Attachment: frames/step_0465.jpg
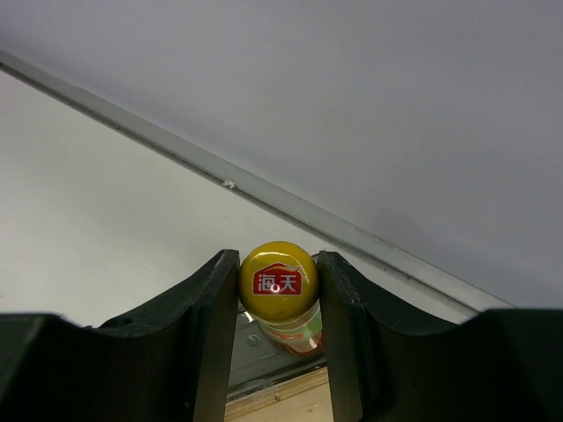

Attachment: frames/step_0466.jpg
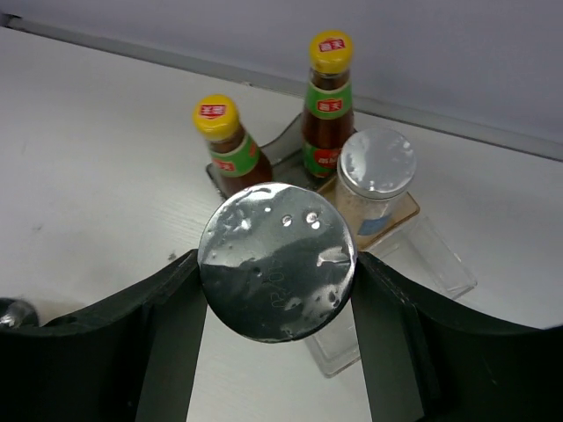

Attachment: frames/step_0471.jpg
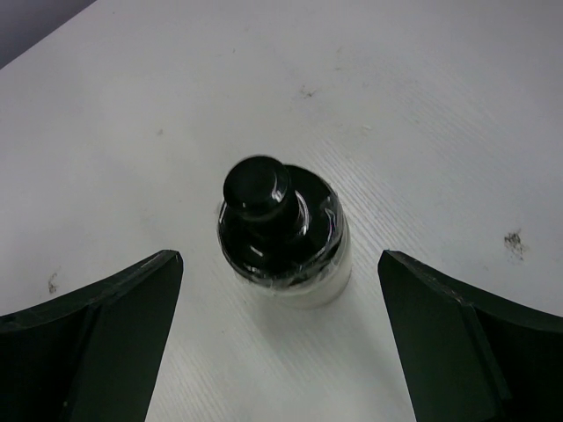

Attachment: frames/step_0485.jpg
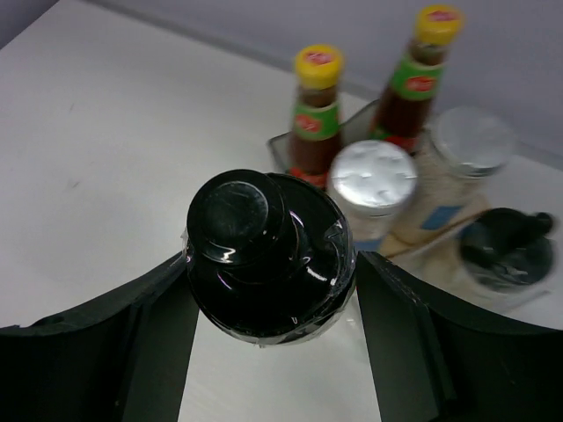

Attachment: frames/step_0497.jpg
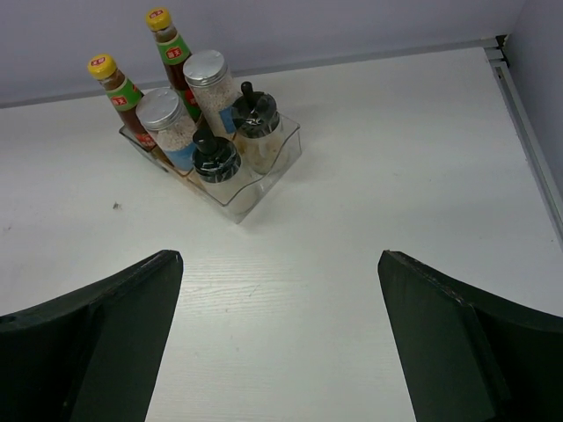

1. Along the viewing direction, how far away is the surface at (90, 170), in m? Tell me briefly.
About 0.600 meters.
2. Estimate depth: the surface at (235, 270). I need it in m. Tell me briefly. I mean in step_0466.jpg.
Depth: 0.121 meters.
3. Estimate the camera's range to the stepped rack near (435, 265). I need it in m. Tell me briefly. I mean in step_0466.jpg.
Roughly 0.375 meters.
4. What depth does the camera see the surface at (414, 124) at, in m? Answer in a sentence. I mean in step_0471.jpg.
That's 0.273 meters.
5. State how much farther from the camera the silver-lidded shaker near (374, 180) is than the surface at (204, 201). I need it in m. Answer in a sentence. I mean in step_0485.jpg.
The silver-lidded shaker near (374, 180) is 0.144 meters farther back.
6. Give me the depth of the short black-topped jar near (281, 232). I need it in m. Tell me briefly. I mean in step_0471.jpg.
0.133 meters, roughly.
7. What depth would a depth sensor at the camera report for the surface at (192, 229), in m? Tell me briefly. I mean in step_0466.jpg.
Close to 0.422 meters.
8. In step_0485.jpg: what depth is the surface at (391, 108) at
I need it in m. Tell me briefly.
Looks like 0.317 meters.
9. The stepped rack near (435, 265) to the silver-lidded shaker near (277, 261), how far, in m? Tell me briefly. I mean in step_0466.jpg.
roughly 0.310 meters
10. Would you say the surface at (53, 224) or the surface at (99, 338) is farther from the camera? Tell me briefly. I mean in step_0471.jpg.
the surface at (53, 224)
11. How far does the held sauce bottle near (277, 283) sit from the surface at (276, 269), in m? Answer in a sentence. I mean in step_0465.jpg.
That's roughly 0.005 meters.
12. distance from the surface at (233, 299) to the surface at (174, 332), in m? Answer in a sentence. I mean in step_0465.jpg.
I'd say 0.065 meters.
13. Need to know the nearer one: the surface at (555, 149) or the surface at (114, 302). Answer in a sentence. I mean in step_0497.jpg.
That would be the surface at (114, 302).
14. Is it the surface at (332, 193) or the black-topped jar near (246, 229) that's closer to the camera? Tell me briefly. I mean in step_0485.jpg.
Should be the black-topped jar near (246, 229).
